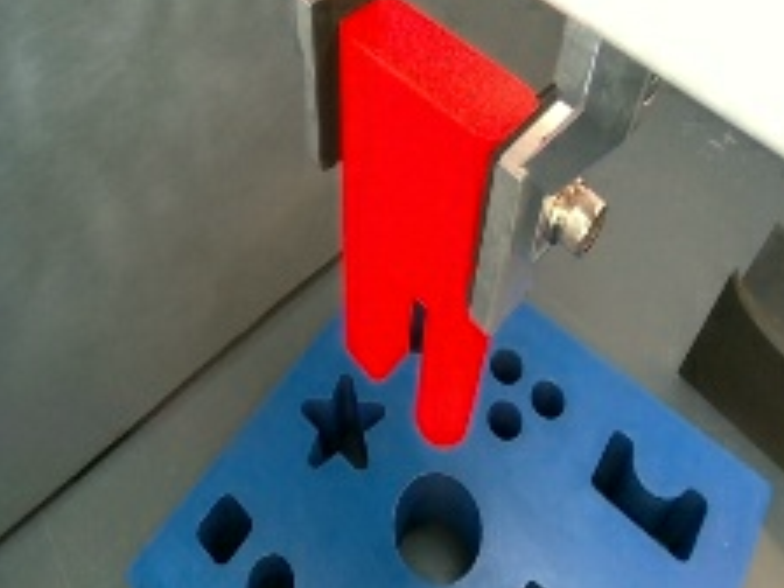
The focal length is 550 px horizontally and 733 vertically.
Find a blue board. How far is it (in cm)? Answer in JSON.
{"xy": [603, 544], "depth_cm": 26.2}
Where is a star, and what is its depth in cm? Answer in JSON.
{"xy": [344, 421], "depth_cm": 33.7}
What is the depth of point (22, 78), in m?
0.32
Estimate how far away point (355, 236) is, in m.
0.17
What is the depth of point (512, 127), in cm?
11.6
